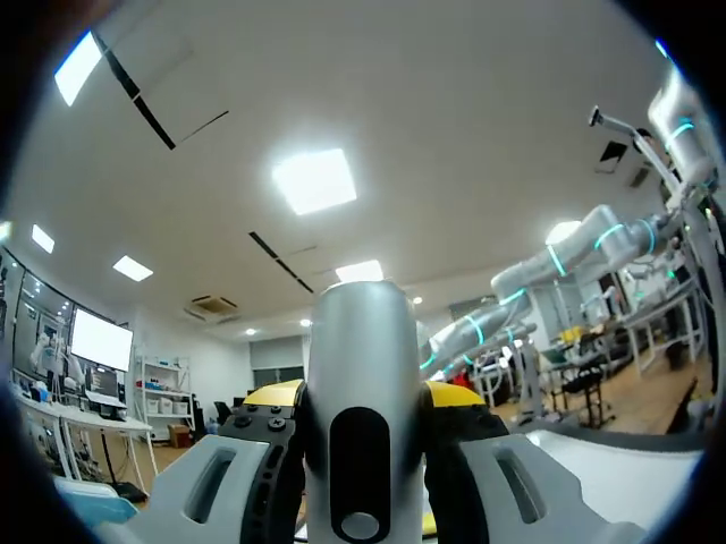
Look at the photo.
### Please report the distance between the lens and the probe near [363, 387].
Approximately 0.082 m.

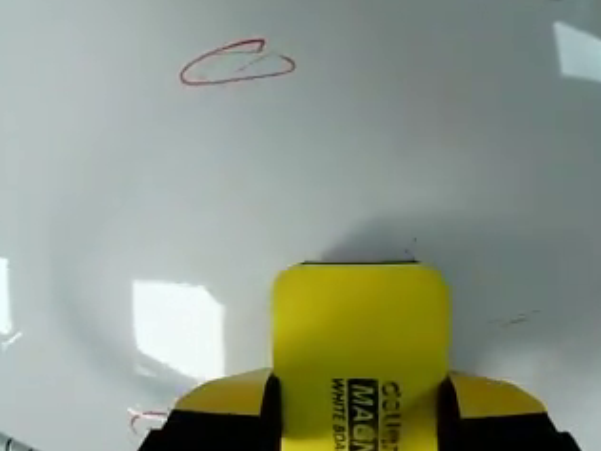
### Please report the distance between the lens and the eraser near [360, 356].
Approximately 0.097 m.

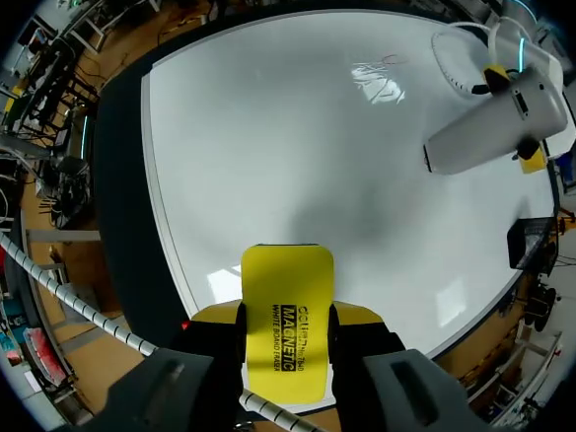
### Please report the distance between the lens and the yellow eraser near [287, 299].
Approximately 0.098 m.

